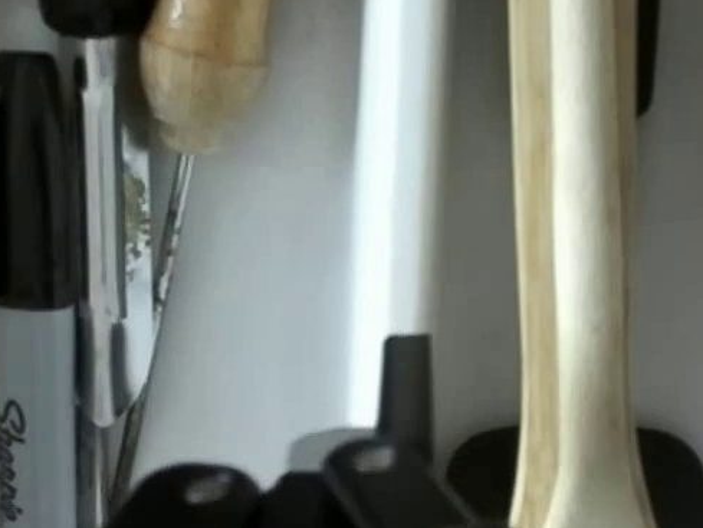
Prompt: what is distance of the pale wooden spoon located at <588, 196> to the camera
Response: The camera is 18.1 cm from the pale wooden spoon located at <588, 196>.

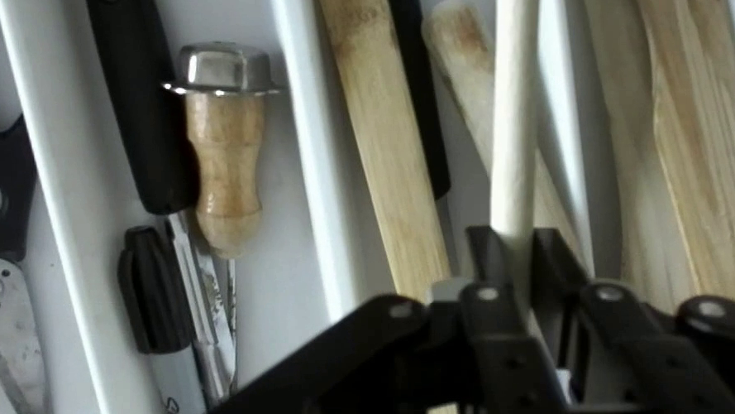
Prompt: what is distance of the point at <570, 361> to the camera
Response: The camera is 13.2 cm from the point at <570, 361>.

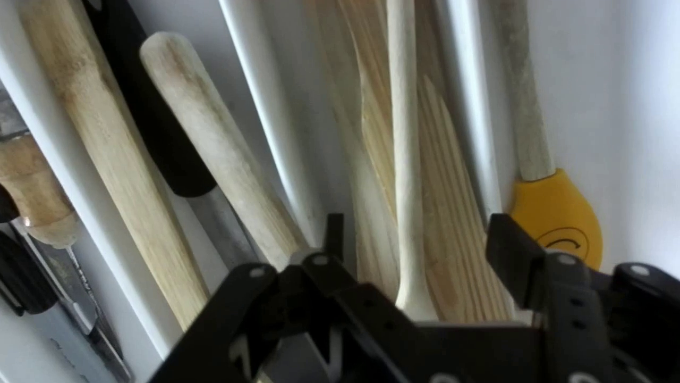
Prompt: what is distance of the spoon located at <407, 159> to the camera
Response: The camera is 17.5 cm from the spoon located at <407, 159>.

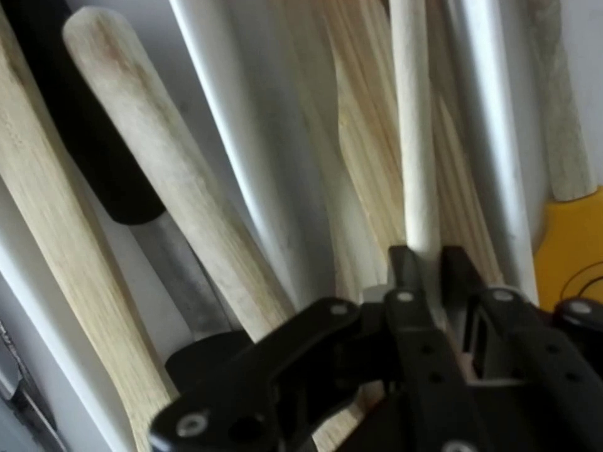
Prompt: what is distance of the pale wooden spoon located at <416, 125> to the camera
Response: The camera is 14.9 cm from the pale wooden spoon located at <416, 125>.

